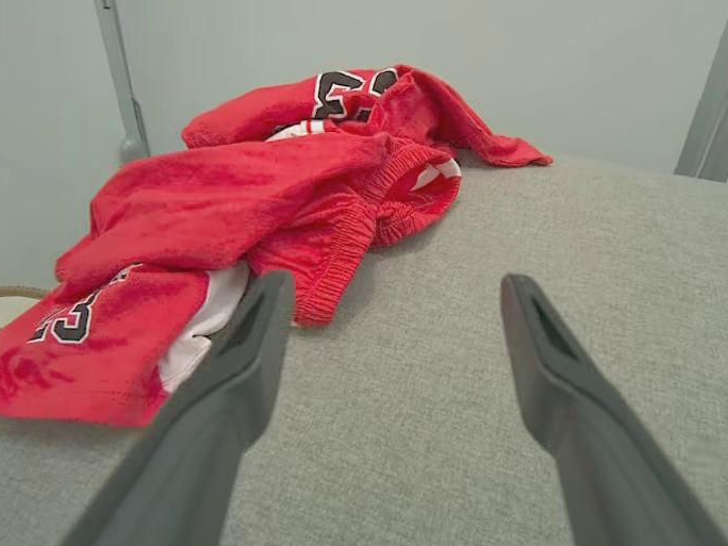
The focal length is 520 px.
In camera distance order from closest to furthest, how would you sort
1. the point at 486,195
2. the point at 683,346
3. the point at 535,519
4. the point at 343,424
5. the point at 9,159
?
the point at 535,519
the point at 343,424
the point at 683,346
the point at 486,195
the point at 9,159

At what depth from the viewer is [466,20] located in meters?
0.75

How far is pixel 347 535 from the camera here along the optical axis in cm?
19.9

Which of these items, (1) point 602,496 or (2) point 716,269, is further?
(2) point 716,269

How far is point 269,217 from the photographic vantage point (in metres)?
0.27

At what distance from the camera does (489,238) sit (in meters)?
0.34

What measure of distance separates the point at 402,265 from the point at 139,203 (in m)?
0.16

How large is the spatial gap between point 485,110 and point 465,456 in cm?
68.8

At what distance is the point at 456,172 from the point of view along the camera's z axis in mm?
377

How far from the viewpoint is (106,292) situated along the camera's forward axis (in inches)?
9.73

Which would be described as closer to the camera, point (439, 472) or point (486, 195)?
point (439, 472)

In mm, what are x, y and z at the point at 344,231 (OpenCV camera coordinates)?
(-10, -22, 275)

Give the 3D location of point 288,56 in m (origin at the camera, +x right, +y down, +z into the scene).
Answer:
(-0.126, -0.367, 0.872)

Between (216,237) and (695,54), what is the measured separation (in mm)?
718

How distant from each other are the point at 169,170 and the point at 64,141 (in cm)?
50.8

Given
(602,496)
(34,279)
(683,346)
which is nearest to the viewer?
(602,496)

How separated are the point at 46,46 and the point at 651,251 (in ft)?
2.36

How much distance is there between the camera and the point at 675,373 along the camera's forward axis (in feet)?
0.81

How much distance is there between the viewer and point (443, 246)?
1.105 feet

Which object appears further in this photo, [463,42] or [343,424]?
[463,42]

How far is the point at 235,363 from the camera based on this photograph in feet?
0.26

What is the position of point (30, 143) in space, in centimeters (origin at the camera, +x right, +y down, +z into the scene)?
(-42.5, -16.6, 66.1)

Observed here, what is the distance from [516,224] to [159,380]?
247mm
